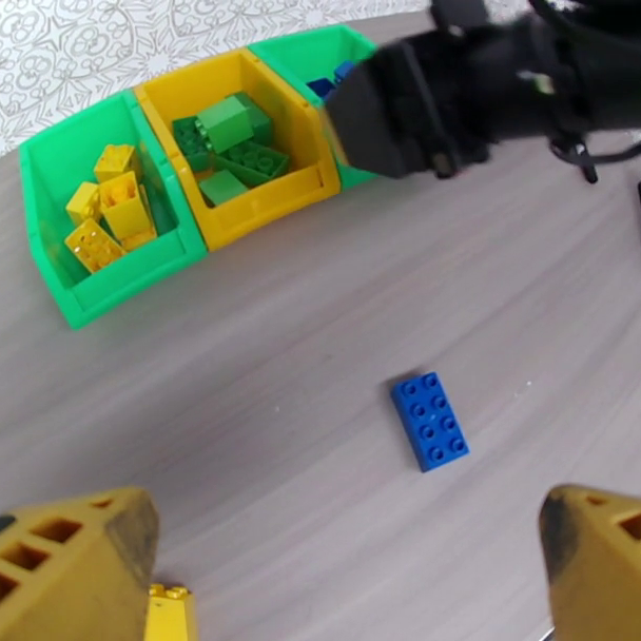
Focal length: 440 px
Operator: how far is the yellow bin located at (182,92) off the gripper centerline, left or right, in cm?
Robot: 14.9cm to the left
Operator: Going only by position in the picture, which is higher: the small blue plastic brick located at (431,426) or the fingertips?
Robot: the small blue plastic brick located at (431,426)
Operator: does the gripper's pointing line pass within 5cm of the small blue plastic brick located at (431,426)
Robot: nope
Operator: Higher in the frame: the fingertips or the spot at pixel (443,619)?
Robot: the fingertips
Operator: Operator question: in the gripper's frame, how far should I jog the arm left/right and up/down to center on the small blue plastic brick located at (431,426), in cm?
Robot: 6.1cm to the right; 11.7cm down
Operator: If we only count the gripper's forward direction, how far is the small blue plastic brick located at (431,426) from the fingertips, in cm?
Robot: around 15.7cm
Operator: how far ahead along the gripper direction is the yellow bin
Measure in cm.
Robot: around 35.8cm
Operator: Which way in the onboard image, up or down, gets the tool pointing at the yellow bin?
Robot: up
